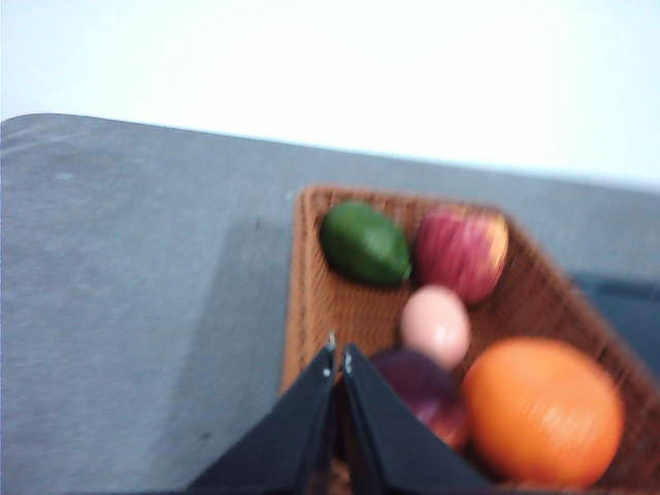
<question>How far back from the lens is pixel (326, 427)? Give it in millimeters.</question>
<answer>The estimated depth of pixel (326, 427) from the camera is 96 mm.</answer>
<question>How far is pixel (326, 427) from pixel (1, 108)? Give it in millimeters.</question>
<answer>The real-world distance between pixel (326, 427) and pixel (1, 108) is approximately 778 mm.</answer>
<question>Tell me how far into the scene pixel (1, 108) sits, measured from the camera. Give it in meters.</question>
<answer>From the lens, pixel (1, 108) is about 0.662 m away.</answer>
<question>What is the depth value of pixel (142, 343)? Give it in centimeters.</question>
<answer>Pixel (142, 343) sits 30.4 cm from the camera.</answer>
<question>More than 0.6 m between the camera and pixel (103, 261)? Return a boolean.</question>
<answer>False</answer>
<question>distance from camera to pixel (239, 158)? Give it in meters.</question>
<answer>The range from the camera to pixel (239, 158) is 0.632 m.</answer>
